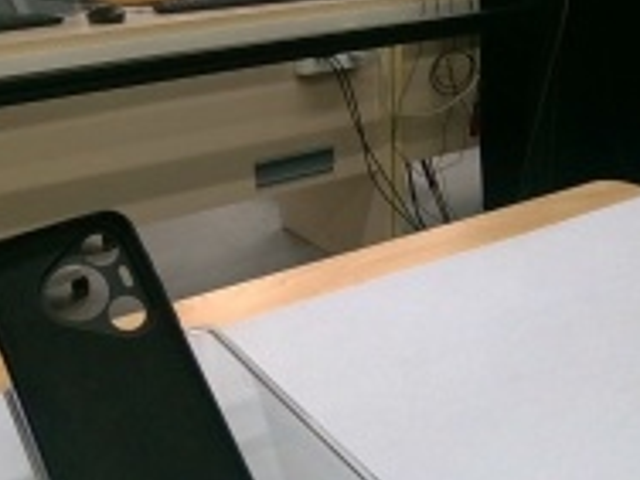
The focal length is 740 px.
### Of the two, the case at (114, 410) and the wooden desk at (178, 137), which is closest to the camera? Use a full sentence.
Looking at the case at (114, 410) and the wooden desk at (178, 137), the camera sits closer to the case.

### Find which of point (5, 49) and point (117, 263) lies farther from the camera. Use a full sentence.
For point (5, 49) versus point (117, 263), the deeper object is point (5, 49).

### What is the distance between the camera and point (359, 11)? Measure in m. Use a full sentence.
The photo places point (359, 11) at a depth of 1.69m.

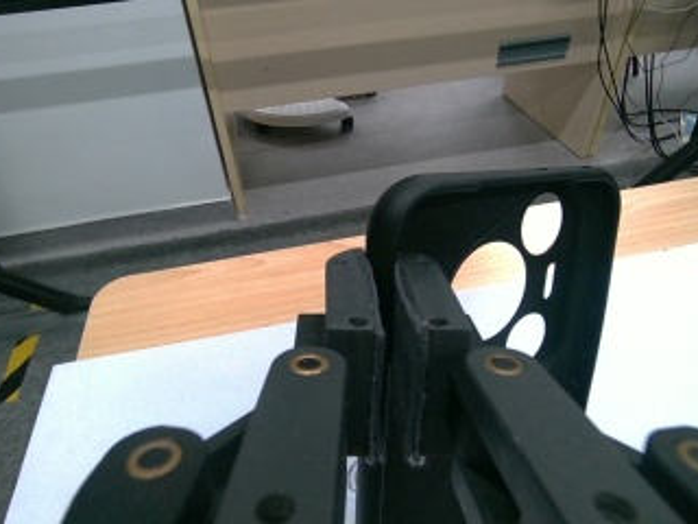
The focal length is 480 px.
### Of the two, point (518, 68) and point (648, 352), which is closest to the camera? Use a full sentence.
Looking at point (518, 68) and point (648, 352), the camera sits closer to point (648, 352).

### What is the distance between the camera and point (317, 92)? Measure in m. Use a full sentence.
The photo places point (317, 92) at a depth of 1.29m.

